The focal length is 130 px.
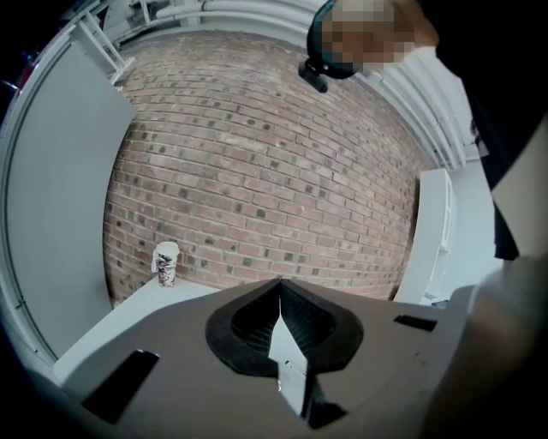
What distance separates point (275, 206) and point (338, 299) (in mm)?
517

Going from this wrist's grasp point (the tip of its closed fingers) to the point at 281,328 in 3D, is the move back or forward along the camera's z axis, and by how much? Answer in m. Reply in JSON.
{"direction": "forward", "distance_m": 0.282}

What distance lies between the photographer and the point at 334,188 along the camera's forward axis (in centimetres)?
63.9

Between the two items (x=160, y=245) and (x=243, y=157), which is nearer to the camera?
(x=160, y=245)

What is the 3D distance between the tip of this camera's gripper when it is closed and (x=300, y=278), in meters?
0.592

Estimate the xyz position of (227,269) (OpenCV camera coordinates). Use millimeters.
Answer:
(-224, 238, 545)

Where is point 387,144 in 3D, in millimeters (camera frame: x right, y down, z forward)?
(857, -565, 736)

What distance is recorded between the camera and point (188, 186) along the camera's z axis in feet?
1.602

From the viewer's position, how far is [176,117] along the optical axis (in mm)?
442

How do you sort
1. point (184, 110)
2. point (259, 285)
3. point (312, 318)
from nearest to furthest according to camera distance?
point (312, 318), point (259, 285), point (184, 110)

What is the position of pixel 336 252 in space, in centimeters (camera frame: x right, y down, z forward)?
(33.0, 19.4, 66.7)

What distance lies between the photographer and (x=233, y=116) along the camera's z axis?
1.652ft

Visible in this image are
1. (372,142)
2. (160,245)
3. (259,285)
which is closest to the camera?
(259,285)

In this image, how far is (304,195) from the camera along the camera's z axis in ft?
1.980

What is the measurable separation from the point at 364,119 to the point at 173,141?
1.167m

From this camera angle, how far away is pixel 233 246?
1.792 ft

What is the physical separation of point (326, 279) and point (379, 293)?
0.653m

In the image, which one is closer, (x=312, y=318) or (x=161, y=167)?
(x=312, y=318)

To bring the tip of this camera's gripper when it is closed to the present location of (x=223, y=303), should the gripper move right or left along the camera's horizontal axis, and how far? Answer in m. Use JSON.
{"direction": "left", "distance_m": 0.040}

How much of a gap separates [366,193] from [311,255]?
50.6cm

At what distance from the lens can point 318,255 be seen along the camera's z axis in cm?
64.2

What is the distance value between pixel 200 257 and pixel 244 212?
11.27 inches

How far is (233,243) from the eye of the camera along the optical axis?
0.545 meters

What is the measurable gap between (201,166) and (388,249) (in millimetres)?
1292

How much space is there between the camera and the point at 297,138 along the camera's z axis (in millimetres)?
579

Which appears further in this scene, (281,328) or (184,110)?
(184,110)

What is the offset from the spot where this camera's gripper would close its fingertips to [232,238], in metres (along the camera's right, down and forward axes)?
(-0.200, 0.040, 0.433)
